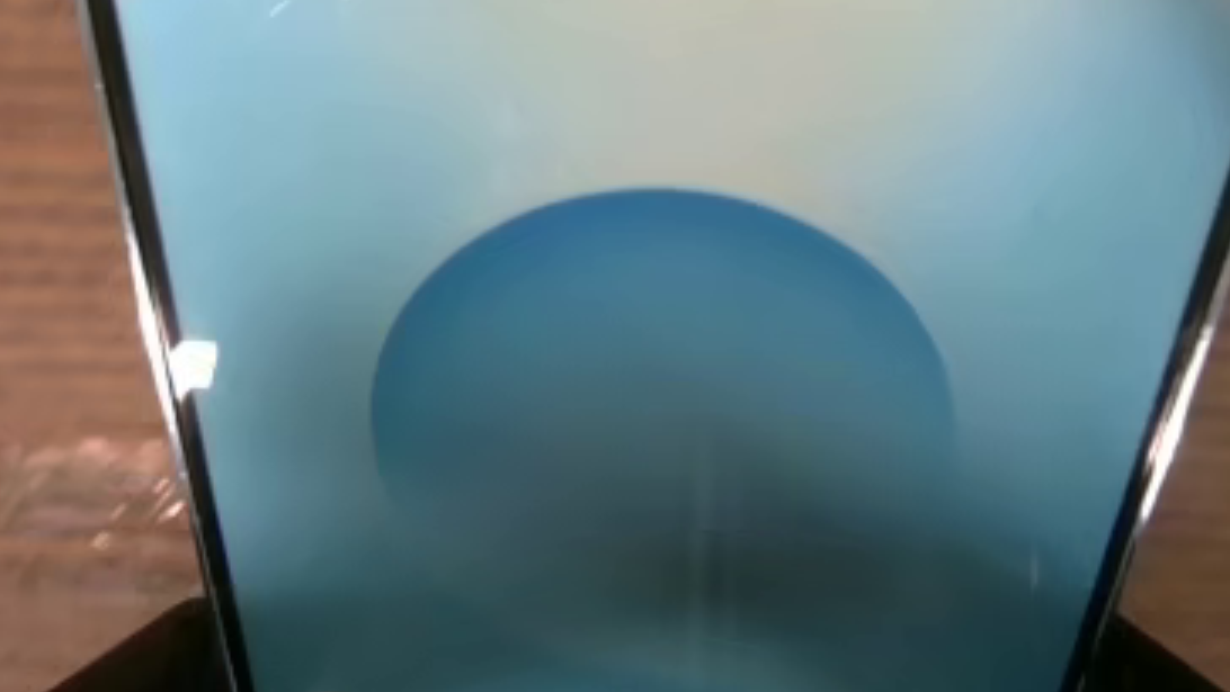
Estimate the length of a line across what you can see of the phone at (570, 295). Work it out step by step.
True size ≈ 7.2 cm
Opposite edges: (139, 285), (1210, 310)
Apparent size = √((1210 - 139)² + (310 - 285)²) = 1071 px
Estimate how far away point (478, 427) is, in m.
0.078
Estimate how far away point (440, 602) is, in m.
0.085
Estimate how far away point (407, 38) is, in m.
0.065
